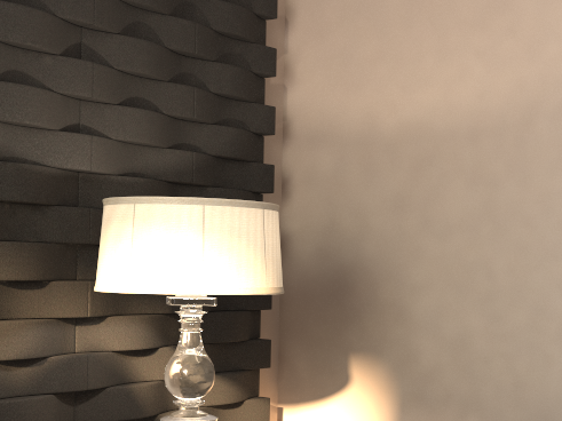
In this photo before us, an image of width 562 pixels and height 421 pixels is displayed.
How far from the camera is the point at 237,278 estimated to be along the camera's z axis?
2.44m

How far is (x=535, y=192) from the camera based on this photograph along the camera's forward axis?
10.1 ft

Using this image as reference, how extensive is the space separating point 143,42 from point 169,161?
36 centimetres

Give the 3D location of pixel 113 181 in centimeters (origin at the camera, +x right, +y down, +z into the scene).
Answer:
(-46, -8, 297)

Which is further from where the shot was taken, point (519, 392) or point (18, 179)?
point (519, 392)

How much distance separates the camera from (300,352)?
142 inches

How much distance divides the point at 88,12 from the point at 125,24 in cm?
16

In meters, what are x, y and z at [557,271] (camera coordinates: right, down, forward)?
(0.85, 0.19, 3.01)

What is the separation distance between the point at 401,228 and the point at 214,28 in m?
0.88

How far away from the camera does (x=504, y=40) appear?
318 centimetres

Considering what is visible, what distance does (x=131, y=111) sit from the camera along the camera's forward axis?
3.01 m

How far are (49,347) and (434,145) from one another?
1356mm

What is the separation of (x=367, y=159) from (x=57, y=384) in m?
1.29

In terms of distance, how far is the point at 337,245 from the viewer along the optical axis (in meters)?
3.54

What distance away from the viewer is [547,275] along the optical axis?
9.94 feet

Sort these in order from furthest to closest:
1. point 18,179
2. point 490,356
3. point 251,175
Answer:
point 251,175
point 490,356
point 18,179

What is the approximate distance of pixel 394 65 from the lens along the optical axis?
3.43 m

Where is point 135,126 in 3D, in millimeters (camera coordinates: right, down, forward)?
(-405, -238, 3019)

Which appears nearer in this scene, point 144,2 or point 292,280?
point 144,2

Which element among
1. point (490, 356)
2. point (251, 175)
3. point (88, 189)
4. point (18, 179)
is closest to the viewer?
point (18, 179)

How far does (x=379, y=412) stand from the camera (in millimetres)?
3387

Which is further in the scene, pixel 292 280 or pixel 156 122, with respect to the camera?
pixel 292 280

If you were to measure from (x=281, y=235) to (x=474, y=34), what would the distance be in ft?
3.32
